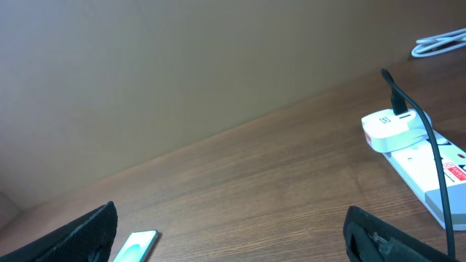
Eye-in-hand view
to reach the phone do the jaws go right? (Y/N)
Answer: N
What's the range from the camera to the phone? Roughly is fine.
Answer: I'd say 0.39 m.
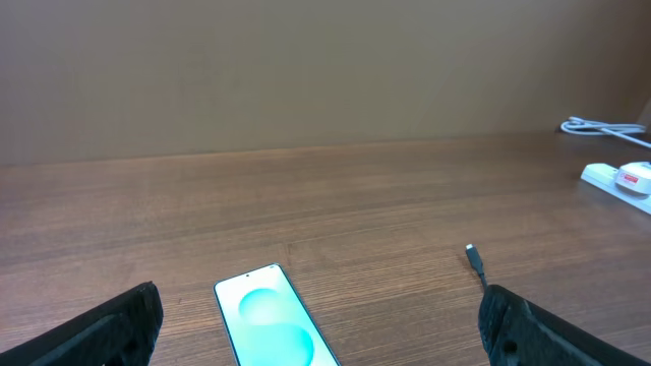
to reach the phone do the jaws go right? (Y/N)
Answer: N
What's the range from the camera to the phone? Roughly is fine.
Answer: I'd say 0.27 m.
